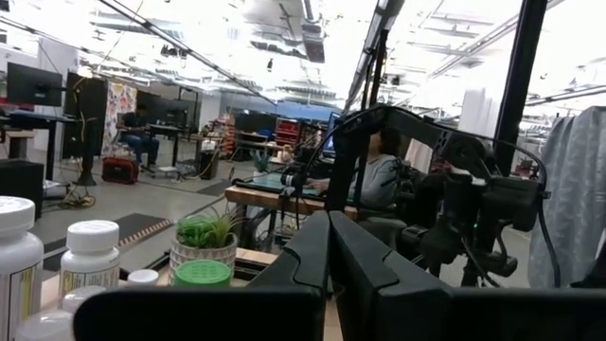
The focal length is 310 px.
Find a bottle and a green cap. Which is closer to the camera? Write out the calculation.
Bottle: pixel (91, 257), depth: about 29.4 cm
Green cap: pixel (199, 273), depth: about 24.5 cm
Depths: 24.5 < 29.4
Closer: green cap
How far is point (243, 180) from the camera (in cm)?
208.0
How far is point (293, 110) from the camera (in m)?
5.762
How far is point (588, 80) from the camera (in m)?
3.832
